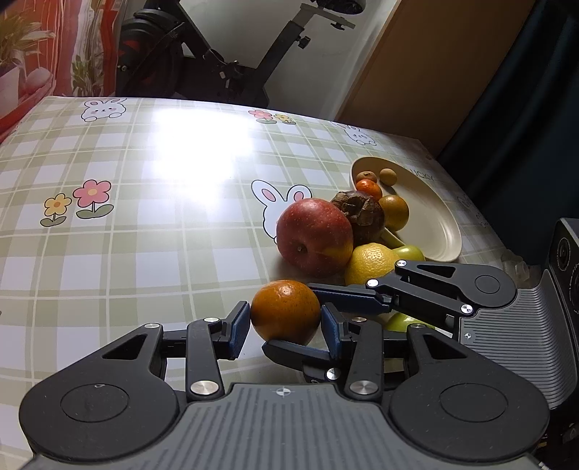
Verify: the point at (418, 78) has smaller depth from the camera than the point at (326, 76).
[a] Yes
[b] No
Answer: [a]
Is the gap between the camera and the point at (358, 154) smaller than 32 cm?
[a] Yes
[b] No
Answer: [b]
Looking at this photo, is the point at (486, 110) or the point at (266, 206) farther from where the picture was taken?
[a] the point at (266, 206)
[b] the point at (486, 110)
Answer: [b]
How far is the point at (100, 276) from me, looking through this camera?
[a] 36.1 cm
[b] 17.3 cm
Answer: [b]
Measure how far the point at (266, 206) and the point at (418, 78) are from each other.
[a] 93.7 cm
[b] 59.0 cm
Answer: [b]
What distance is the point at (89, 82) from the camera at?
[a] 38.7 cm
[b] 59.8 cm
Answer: [b]
